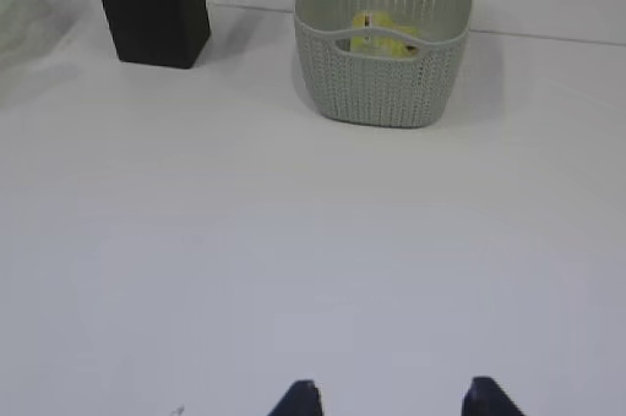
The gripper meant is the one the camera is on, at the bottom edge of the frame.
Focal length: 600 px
Q1. Which way and how far, on each of its three axes, should the hand travel to reach the basket at (360, 88)? Answer in centimetres. No need to be exact.
A1. Left 2 cm, then up 0 cm, then forward 44 cm.

